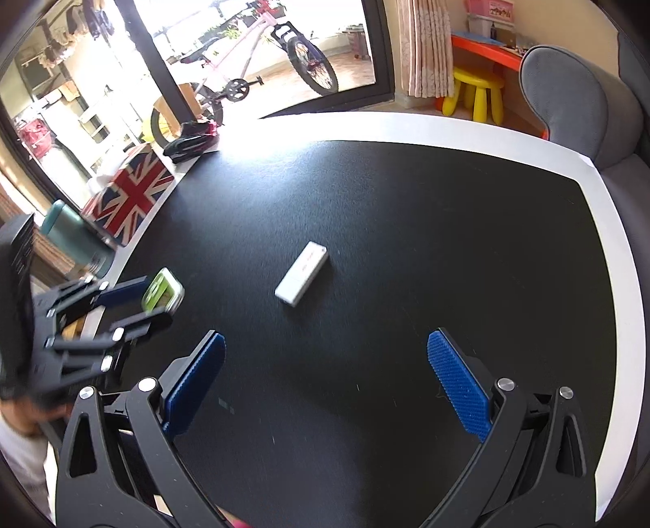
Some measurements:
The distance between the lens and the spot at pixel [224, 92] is 112.9cm.
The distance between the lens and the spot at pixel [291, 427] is 15.7cm.
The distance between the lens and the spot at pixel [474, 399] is 6.5cm.
